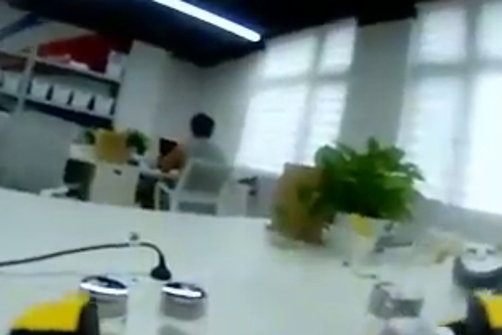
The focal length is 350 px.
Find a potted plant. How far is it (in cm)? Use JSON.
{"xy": [362, 194], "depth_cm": 100.4}
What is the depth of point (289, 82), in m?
4.037
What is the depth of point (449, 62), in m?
2.538
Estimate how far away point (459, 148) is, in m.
2.369
